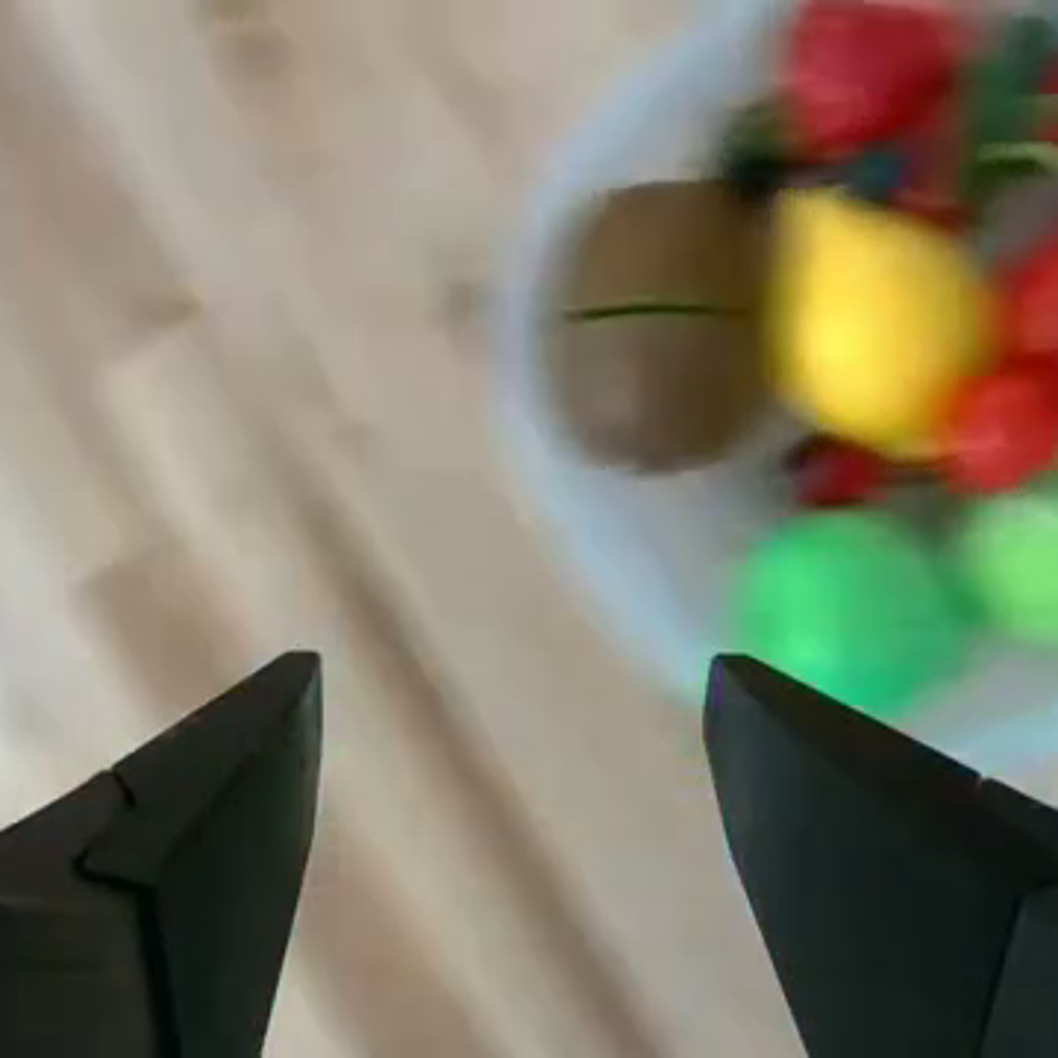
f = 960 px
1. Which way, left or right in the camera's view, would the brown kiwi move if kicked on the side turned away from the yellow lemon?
right
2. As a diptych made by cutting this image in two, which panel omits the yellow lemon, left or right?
left
